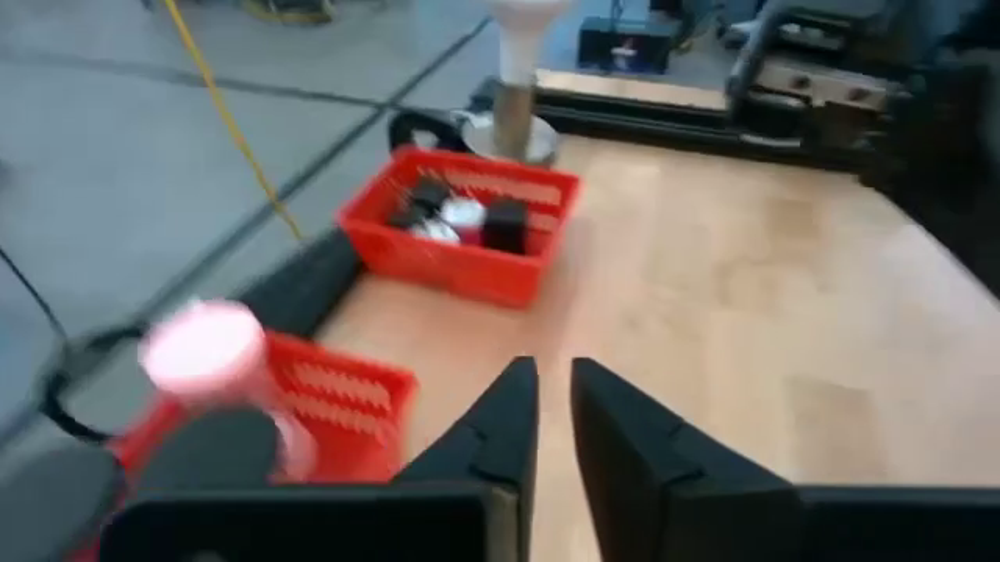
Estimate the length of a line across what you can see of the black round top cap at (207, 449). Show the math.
Real size ~ 4.1 cm
Endpoints: (154, 454), (278, 444)
Apparent size = sqrt((278 - 154)**2 + (454 - 444)**2) = 124 px
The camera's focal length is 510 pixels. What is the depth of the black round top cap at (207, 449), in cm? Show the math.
Depth = focal length * real size / apparent size = 510 * 4.1 / 124 = 16.9 cm
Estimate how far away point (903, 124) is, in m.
0.169
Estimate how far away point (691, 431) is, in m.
0.072
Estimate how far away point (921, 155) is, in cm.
17.2
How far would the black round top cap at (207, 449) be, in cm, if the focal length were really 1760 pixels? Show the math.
Depth = focal length * real size / apparent size = 1760 * 4.1 / 124 = 58.2 cm
